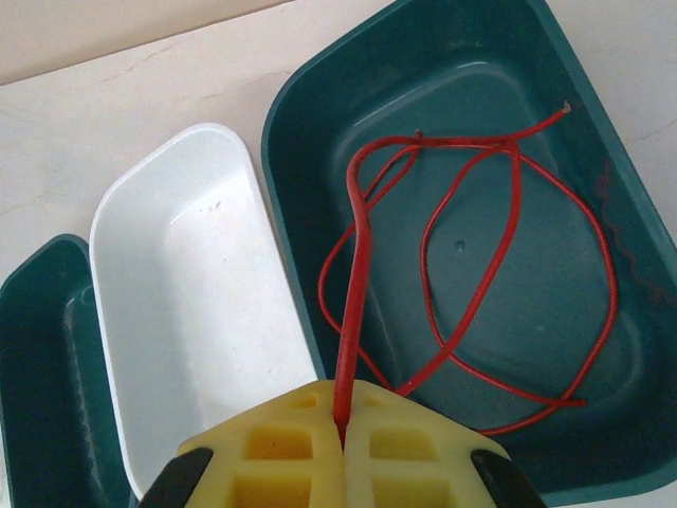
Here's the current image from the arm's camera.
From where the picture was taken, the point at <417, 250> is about 26.3cm away.
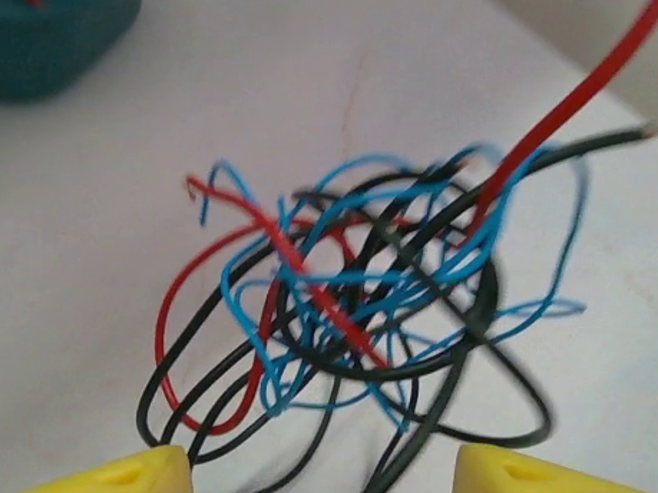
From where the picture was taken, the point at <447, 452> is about 26.0cm away.
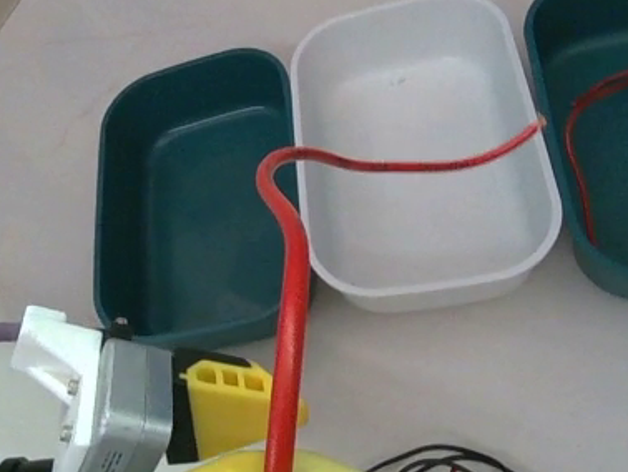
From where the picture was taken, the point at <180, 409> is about 29.9cm away.
